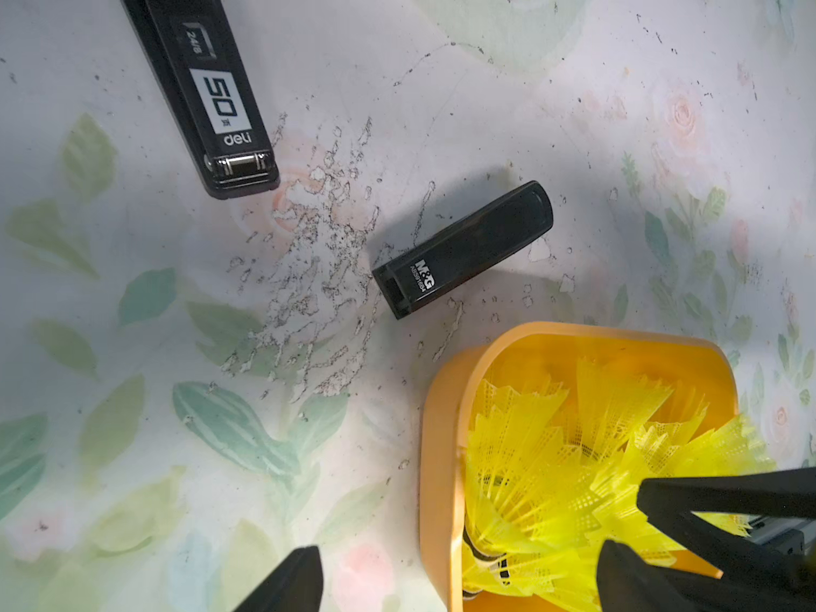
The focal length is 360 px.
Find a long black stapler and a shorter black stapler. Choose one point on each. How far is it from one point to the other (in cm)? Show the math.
Long black stapler: at (200, 95), depth: about 13.5 cm
Shorter black stapler: at (463, 249), depth: about 18.7 cm
Offset across the image: about 10.7 cm
Depth offset = 18.7 - 13.5 = 5.2 cm
Straight-line distance = sqrt(offset across the image^2 + depth offset^2) = sqrt(10.7^2 + 5.2^2) = 11.9 cm
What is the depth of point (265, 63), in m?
0.177
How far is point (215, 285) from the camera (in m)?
0.167
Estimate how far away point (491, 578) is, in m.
0.189
